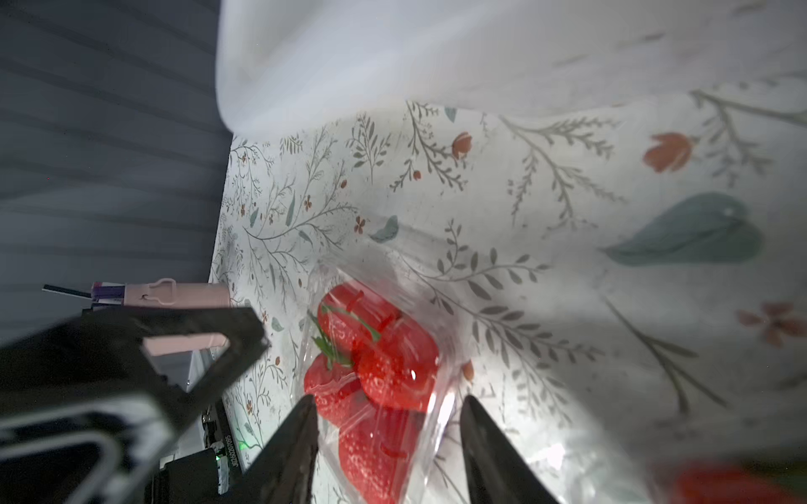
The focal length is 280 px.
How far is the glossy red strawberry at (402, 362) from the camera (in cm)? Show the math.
True span ~ 3.4 cm
Edge pixels: (362, 353), (436, 370)
Span in the image = sqrt((436 - 362)**2 + (370 - 353)**2) = 76 px
Depth = focal length * true span / span in the image = 280 * 3.4 / 76 = 12.5 cm
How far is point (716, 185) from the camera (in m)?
0.080
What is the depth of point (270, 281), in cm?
30.9
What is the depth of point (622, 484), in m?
0.090
